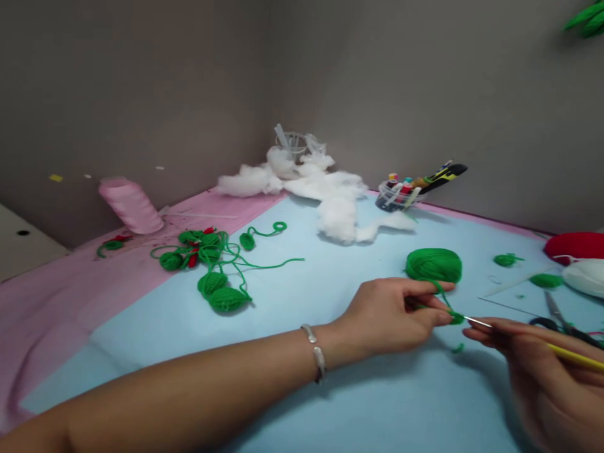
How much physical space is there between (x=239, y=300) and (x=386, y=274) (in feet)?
0.739

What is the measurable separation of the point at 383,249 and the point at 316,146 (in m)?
0.349

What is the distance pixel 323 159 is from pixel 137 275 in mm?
476

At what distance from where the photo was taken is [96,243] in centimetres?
28.8

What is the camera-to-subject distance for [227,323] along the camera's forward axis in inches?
8.74

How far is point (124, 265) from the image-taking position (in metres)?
0.261

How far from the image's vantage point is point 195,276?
264 mm

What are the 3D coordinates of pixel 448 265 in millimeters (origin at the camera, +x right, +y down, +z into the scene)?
(192, 68, 276)

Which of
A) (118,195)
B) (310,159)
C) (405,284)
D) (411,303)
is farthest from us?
(310,159)

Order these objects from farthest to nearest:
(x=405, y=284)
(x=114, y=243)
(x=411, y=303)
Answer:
(x=114, y=243) → (x=411, y=303) → (x=405, y=284)

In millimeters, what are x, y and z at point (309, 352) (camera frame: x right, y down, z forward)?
(5, 132, 158)

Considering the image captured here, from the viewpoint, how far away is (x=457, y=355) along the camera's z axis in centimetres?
23.4

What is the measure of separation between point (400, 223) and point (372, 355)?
1.041 feet

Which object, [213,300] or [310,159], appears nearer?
[213,300]

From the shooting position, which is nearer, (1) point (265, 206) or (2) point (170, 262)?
(2) point (170, 262)

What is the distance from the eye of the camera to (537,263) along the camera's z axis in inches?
15.46

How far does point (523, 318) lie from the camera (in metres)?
0.284

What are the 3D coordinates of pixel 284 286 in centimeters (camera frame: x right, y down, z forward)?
(-2.5, 11.0, 27.2)

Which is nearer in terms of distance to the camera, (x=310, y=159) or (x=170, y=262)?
(x=170, y=262)

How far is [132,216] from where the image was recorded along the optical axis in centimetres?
28.4

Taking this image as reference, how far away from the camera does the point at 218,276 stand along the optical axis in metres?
0.241

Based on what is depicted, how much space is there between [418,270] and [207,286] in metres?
0.283

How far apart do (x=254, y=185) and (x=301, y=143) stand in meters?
0.235
